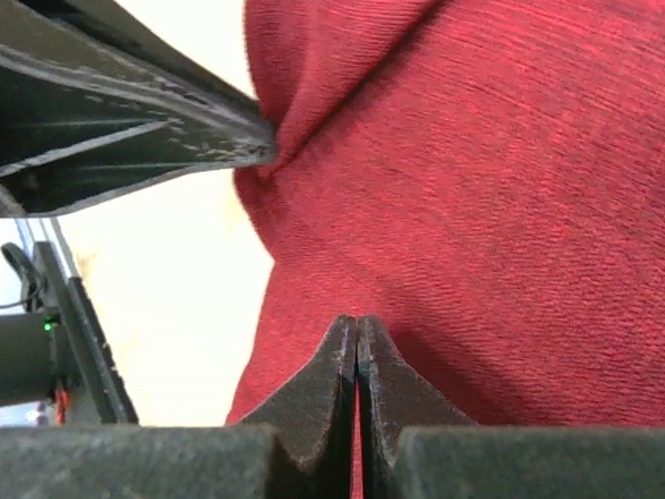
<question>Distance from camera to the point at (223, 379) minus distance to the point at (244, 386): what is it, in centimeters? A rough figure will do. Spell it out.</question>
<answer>six centimetres</answer>
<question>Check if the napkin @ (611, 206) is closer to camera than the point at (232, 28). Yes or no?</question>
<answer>yes</answer>
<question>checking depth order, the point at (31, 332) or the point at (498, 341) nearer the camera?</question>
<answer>the point at (498, 341)</answer>
